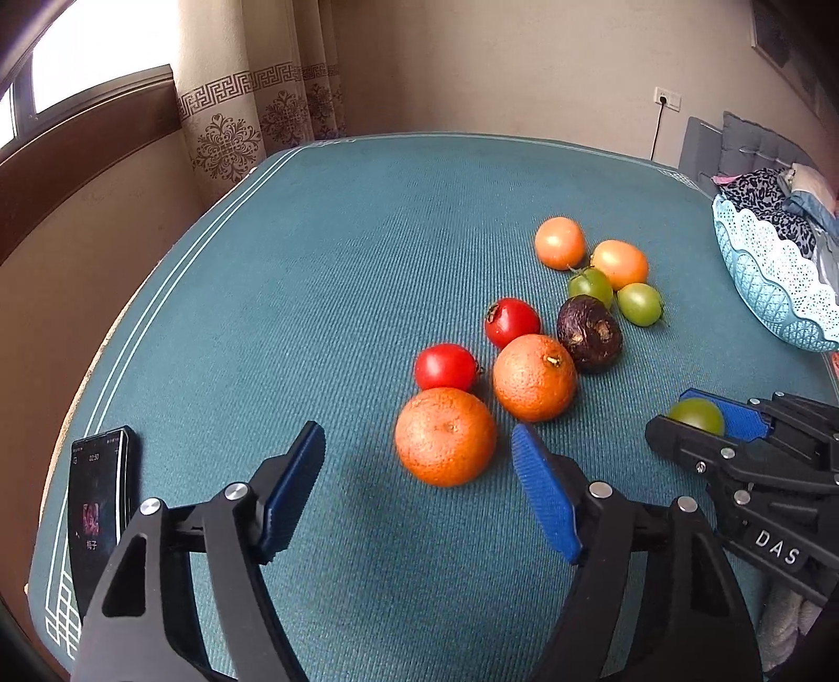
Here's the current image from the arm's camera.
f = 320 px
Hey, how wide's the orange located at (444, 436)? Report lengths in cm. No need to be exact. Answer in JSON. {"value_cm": 4}
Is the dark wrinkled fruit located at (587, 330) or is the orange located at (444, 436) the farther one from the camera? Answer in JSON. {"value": "dark wrinkled fruit"}
